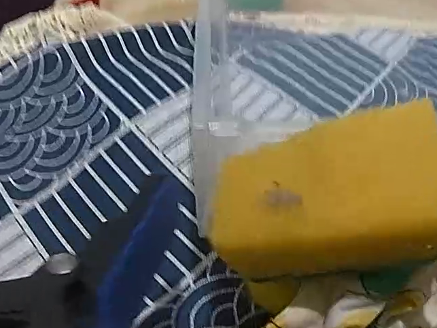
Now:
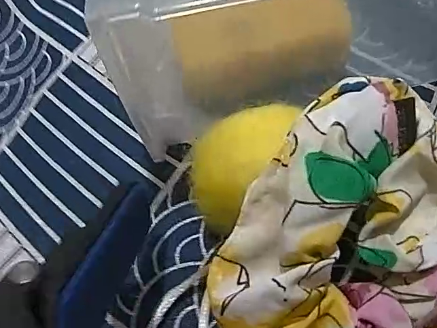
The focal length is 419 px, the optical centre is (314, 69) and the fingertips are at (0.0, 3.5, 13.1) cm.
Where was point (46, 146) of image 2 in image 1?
[97, 202]
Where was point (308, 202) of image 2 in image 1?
[357, 293]
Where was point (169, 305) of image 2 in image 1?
out of view
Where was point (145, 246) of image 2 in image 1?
[182, 303]
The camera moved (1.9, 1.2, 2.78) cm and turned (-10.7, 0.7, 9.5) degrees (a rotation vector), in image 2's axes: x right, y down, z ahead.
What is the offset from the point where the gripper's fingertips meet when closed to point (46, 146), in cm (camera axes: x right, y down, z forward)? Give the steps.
In image 1: (97, 202)
Lens distortion: too large to triangulate
Depth ~ 14.3 cm
Right of the camera ~ -10.9 cm
Down from the camera ~ 3.1 cm
From the fingertips = (right, down, depth) - fingertips = (-10.9, 3.1, 14.3) - (0.0, 3.5, 13.1) = (-10.9, -0.4, 1.2) cm
Would the fingertips close on that exact spot? no
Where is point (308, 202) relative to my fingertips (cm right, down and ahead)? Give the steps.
In image 1: (357, 293)
Lens distortion: too large to triangulate
Depth ~ 9.3 cm
Right of the camera ~ -0.1 cm
Down from the camera ~ 3.1 cm
From the fingertips = (right, down, depth) - fingertips = (-0.1, 3.1, 9.3) - (0.0, 3.5, 13.1) = (-0.1, -0.4, -3.8) cm
Would the fingertips close on that exact spot? maybe
